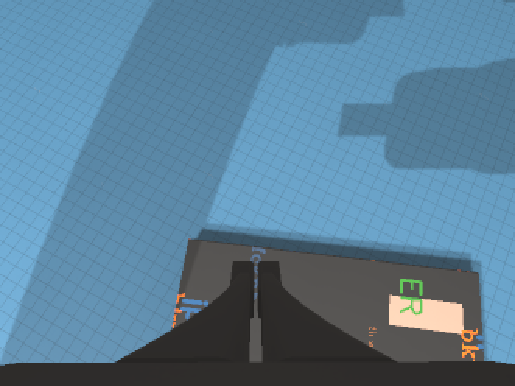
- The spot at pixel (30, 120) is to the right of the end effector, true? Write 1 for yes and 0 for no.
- 0
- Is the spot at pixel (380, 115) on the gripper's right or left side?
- Confirmed: right.
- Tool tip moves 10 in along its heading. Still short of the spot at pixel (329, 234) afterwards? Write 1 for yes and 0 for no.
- 0
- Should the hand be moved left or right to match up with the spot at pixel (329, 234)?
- For the spot at pixel (329, 234), it's right.
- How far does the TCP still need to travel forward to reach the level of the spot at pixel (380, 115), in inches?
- It's 9.5 in.
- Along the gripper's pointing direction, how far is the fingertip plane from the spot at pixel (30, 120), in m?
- Approximately 0.244 m.
